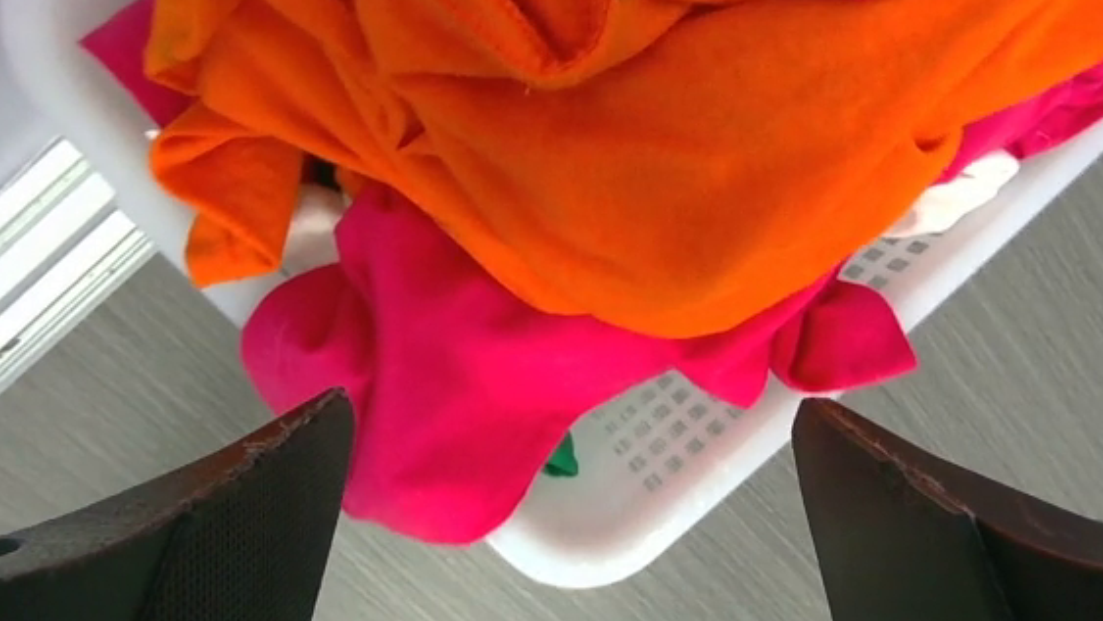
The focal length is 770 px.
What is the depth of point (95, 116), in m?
0.210
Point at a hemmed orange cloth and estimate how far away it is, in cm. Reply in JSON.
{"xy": [641, 112], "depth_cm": 15.3}
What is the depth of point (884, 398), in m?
0.413
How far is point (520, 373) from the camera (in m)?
0.247
